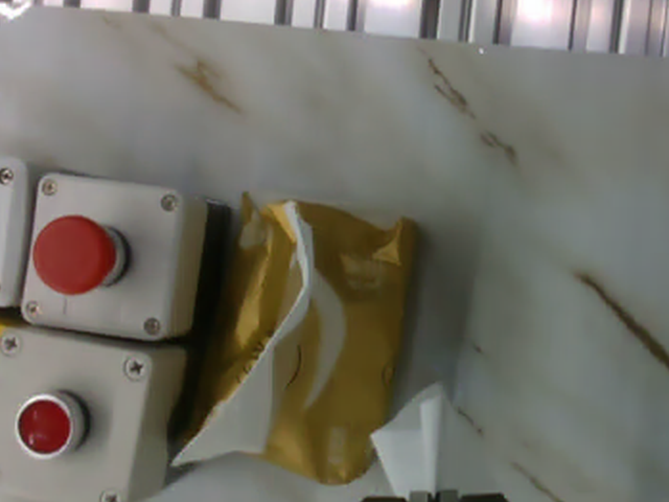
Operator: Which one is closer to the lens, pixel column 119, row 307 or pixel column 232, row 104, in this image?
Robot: Pixel column 119, row 307
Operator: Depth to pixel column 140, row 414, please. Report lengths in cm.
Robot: Approximately 37 cm
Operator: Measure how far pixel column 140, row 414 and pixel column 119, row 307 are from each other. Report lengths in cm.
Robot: Approximately 5 cm
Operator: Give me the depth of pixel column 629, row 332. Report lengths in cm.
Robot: Approximately 41 cm
